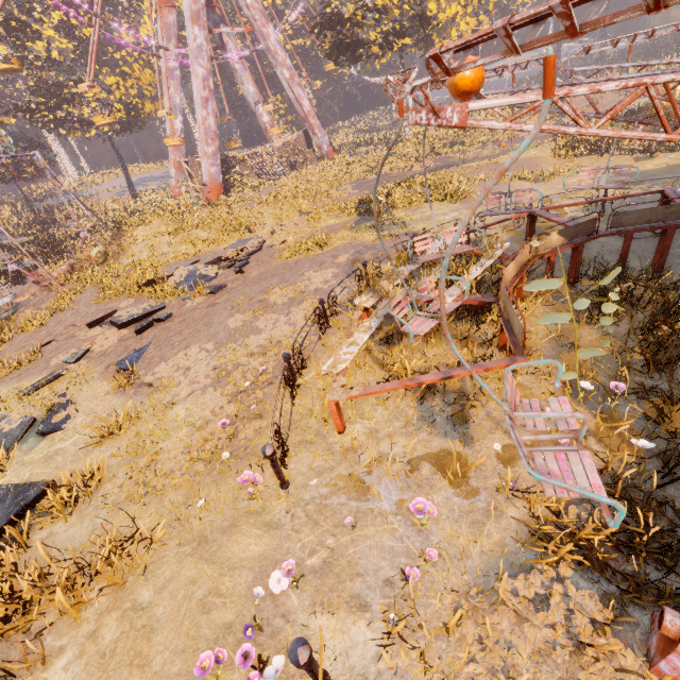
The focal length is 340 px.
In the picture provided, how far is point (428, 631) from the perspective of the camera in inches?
117

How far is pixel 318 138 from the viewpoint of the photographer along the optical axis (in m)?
36.0

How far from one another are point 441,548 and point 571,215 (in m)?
11.7

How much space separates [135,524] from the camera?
13.9 ft

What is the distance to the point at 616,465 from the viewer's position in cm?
384

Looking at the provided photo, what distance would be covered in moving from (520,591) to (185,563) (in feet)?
11.5

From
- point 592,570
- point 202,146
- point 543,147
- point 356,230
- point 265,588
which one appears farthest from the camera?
point 202,146

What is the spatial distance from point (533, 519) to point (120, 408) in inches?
306

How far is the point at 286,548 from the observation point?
380 centimetres

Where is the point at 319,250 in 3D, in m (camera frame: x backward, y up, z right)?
(-13.27, 3.50, -0.81)

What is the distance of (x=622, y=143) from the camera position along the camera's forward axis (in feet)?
54.3

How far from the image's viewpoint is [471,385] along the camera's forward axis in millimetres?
5355

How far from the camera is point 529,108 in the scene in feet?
8.92

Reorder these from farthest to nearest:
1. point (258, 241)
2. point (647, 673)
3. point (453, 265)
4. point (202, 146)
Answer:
point (202, 146)
point (258, 241)
point (453, 265)
point (647, 673)

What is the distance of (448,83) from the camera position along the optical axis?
4207mm

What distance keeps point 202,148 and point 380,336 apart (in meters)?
30.2

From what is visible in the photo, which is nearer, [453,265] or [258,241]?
[453,265]

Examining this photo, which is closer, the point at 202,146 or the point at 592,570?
the point at 592,570

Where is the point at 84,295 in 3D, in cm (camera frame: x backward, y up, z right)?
(-1535, 199, -1154)

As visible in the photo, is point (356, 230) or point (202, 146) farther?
point (202, 146)

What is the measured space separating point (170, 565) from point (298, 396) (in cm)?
285

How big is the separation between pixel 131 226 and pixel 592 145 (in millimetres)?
29357

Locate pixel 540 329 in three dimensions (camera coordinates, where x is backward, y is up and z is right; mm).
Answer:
(-6000, 178, 3534)
